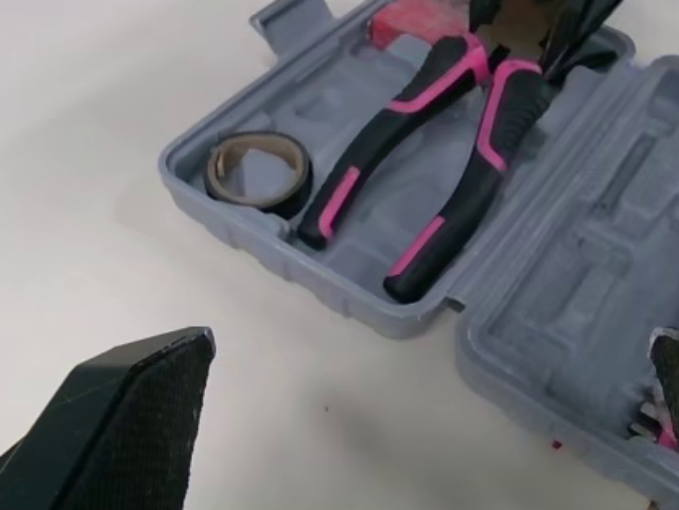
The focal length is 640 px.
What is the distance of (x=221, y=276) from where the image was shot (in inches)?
9.01

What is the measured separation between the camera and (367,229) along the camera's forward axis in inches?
9.29

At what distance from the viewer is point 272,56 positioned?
314 mm

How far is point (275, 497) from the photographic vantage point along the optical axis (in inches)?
7.12

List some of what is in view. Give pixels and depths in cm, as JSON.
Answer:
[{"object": "tool case", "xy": [343, 293], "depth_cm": 20.7}]

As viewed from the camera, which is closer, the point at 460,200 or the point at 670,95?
the point at 460,200

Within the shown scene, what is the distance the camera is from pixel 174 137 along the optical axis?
0.905 feet

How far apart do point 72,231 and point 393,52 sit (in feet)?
0.524

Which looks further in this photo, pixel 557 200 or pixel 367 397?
pixel 557 200

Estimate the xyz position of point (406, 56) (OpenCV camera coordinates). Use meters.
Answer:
(0.031, -0.090, 0.294)

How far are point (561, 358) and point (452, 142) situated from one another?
0.355ft

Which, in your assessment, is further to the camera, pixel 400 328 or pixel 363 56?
pixel 363 56

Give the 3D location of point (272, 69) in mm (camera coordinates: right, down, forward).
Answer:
(-28, -79, 276)

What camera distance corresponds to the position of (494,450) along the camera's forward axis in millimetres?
189

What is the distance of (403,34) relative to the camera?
0.978ft

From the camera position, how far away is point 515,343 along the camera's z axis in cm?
20.1

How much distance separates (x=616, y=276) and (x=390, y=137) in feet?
0.316

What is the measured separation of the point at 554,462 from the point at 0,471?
0.165m
